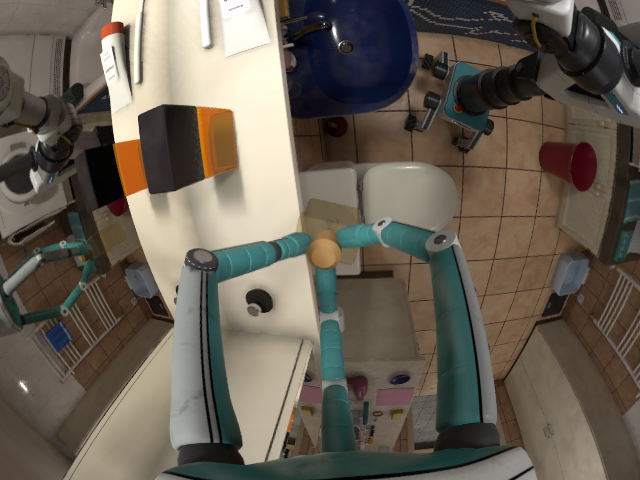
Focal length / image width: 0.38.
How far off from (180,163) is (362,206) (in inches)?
40.56

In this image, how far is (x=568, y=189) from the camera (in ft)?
3.549

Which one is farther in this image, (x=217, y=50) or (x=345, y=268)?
(x=345, y=268)

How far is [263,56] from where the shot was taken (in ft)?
0.631

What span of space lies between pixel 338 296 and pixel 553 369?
2.119m

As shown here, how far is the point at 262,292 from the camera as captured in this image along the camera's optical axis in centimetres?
30.4

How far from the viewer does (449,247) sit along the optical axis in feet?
0.274

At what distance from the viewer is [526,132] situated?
110.4 cm

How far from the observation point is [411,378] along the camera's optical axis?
1004 millimetres

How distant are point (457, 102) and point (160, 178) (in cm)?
115.2

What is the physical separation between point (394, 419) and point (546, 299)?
72.19 inches

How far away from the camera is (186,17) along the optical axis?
0.567 ft

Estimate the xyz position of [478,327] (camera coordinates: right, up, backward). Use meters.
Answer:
(0.041, -0.023, -0.051)

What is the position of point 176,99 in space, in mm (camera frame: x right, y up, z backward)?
(-171, 167, -221)

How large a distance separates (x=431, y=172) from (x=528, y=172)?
1005mm

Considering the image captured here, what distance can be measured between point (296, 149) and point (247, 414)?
0.794 m

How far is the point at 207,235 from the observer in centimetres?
29.1

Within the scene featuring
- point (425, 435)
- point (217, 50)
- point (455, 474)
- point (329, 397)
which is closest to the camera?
point (455, 474)

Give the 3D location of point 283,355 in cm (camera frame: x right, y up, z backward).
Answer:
(-5.0, -15.9, -30.6)

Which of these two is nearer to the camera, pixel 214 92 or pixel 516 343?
pixel 214 92

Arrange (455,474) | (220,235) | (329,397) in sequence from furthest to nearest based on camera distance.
(220,235)
(329,397)
(455,474)

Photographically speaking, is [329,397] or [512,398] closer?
[329,397]

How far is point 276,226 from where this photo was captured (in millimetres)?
269
